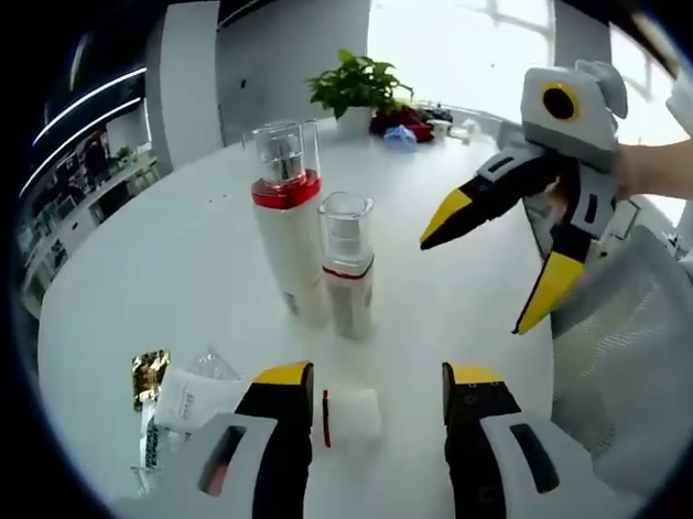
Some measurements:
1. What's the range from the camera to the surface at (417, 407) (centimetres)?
14.5 centimetres
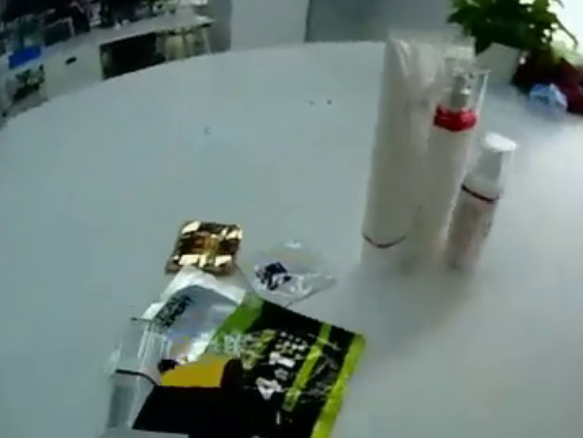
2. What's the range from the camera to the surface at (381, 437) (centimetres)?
17.0 centimetres
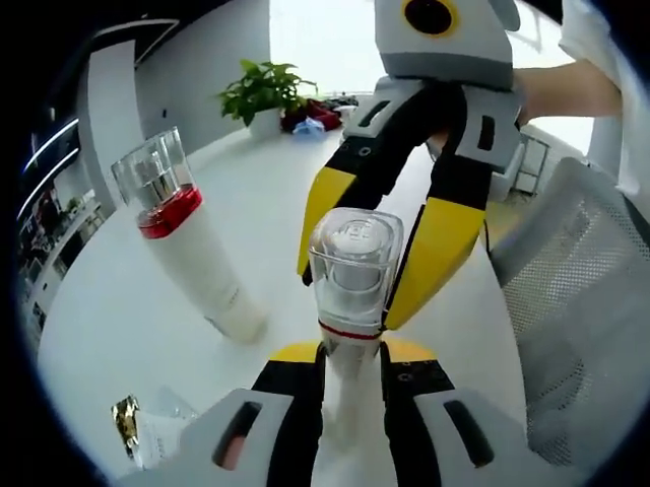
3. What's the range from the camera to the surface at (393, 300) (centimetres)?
6.7 centimetres
